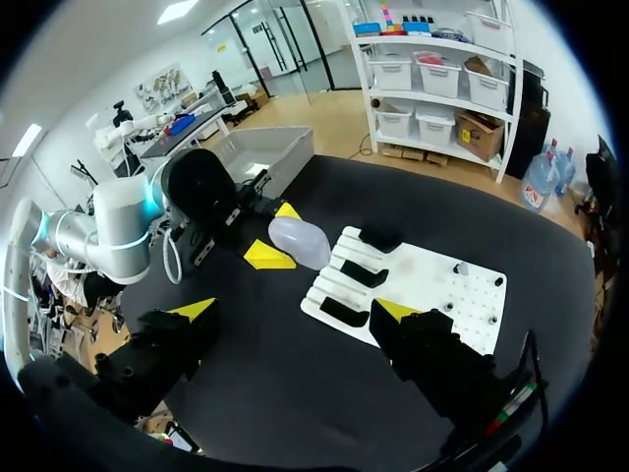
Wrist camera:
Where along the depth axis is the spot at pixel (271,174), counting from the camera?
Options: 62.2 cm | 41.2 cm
41.2 cm

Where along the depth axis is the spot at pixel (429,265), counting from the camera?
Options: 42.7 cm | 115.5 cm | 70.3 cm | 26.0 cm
26.0 cm

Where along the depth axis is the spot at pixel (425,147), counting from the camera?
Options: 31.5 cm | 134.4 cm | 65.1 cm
134.4 cm

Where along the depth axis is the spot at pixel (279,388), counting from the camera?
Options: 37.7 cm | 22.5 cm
22.5 cm

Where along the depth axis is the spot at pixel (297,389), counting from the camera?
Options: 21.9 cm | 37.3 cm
21.9 cm

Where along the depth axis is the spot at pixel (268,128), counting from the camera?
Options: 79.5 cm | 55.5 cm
55.5 cm

